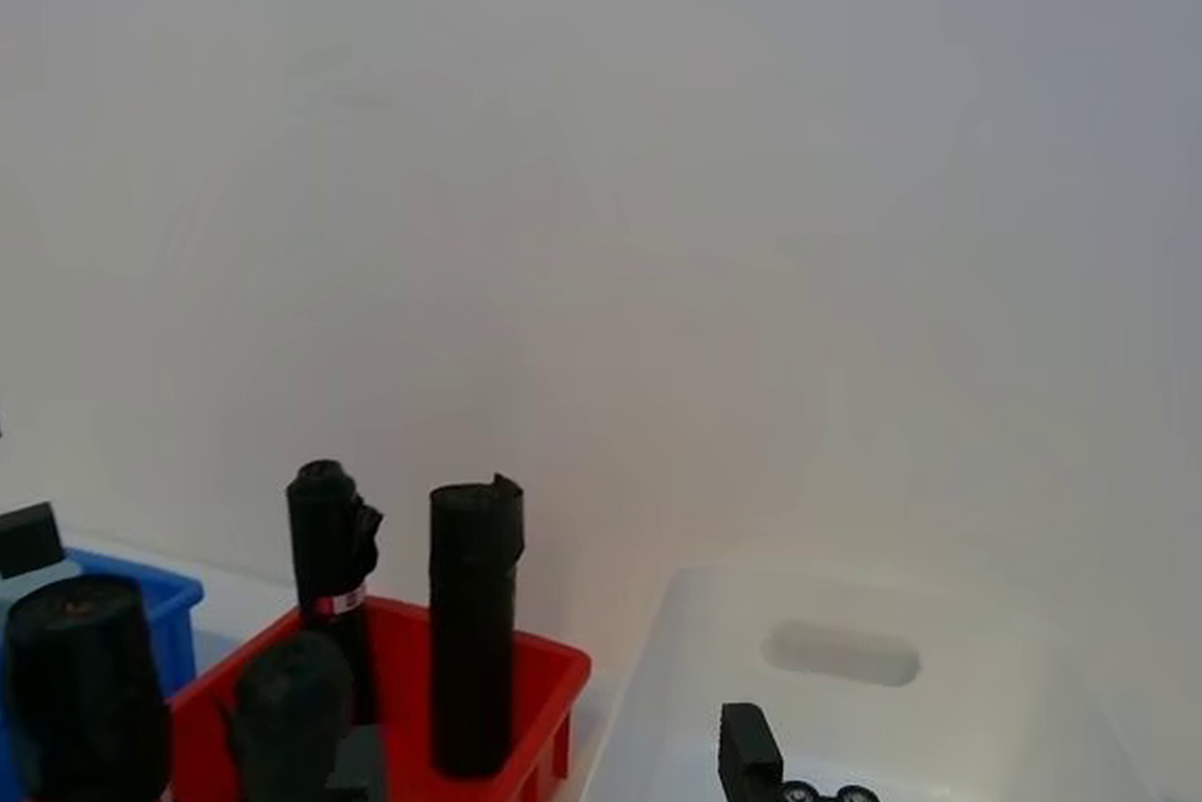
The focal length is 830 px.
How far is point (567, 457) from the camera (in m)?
0.53
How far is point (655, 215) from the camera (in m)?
0.46
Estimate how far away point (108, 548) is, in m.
0.70
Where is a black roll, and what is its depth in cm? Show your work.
Position in the image: (474, 516)
Edges: (432, 627), (512, 627)
Size in pixels = 512 - 432 = 80 px
Actual size: about 4.1 cm
Depth = focal length * actual size / size in pixels = 830 * 4.1 / 80 = 42.5 cm
